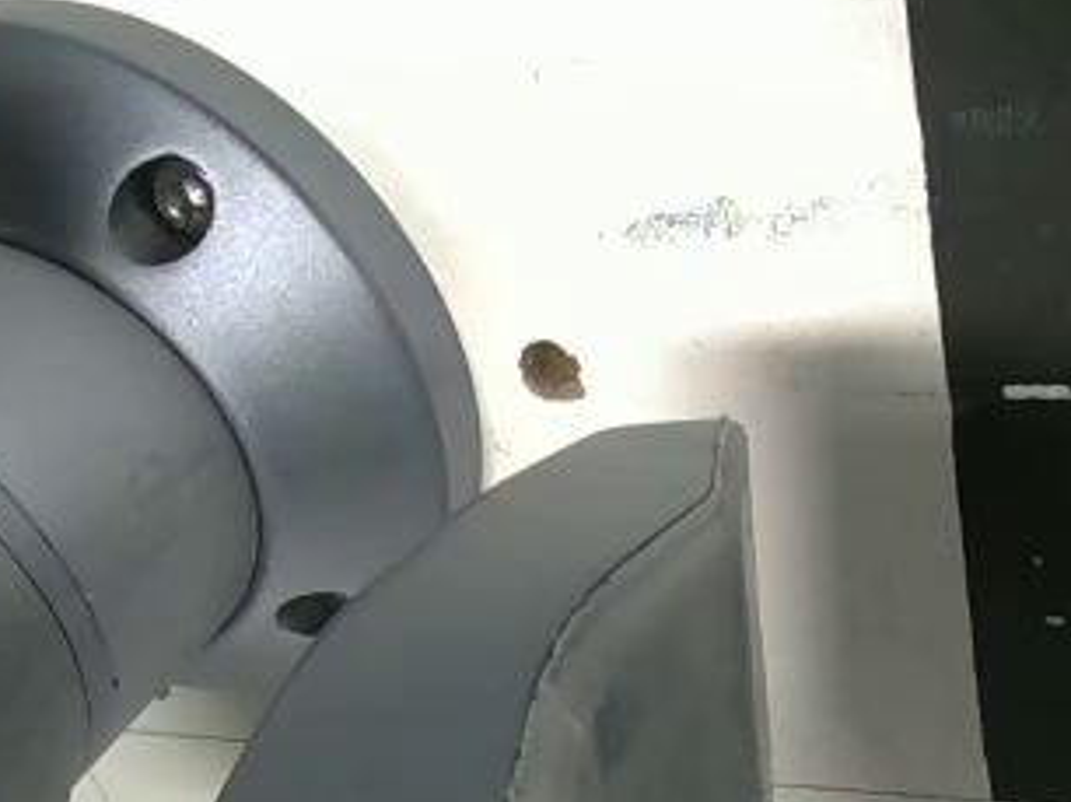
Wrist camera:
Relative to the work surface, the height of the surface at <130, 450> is 3.7 cm.
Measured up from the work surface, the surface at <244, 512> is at 2.5 cm.
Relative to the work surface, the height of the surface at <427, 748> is 9.5 cm.
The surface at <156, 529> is 4.0 cm above the work surface.
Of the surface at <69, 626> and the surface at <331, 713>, the surface at <331, 713> is higher.
